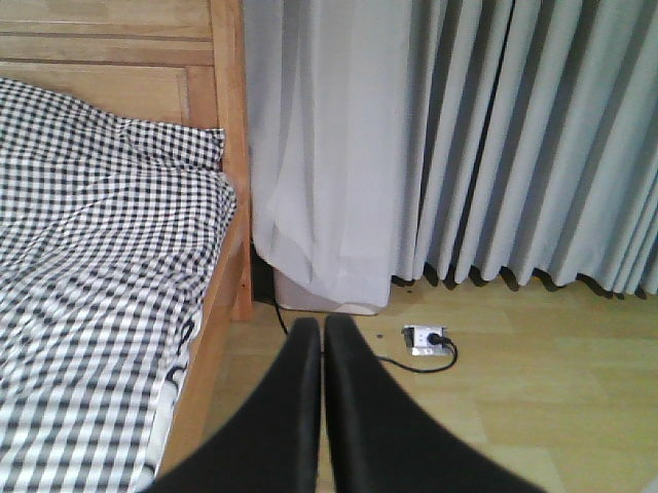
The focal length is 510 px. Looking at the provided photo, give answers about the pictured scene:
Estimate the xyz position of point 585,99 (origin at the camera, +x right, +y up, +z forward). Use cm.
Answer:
(71.9, 34.2, 138.5)

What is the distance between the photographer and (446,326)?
154.5 cm

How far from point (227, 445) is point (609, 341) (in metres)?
1.718

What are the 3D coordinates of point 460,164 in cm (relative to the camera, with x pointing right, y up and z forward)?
(41.7, 17.9, 150.0)

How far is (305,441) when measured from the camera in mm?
70

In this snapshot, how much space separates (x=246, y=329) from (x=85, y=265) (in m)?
0.752

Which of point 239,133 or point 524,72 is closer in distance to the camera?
point 239,133

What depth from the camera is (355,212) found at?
4.600 ft

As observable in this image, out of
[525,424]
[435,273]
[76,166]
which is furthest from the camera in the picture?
[435,273]

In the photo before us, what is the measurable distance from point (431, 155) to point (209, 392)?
2.939ft

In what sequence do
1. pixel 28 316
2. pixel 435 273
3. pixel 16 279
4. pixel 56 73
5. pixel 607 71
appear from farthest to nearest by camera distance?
pixel 435 273 → pixel 607 71 → pixel 56 73 → pixel 16 279 → pixel 28 316

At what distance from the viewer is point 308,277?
4.684ft

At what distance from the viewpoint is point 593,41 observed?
1309 millimetres

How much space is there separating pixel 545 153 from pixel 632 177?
0.901ft

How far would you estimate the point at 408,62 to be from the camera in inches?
51.36

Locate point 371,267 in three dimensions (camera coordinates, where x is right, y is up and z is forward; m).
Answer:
(0.154, -0.119, 1.456)

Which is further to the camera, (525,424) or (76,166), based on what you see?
(525,424)

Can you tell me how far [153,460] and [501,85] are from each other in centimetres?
120.1

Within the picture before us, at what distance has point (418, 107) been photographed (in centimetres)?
138.8

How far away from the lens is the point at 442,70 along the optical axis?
1.371 m

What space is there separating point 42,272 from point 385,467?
0.824m

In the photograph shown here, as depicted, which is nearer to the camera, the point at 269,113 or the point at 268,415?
the point at 268,415

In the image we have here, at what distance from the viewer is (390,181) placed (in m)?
1.369
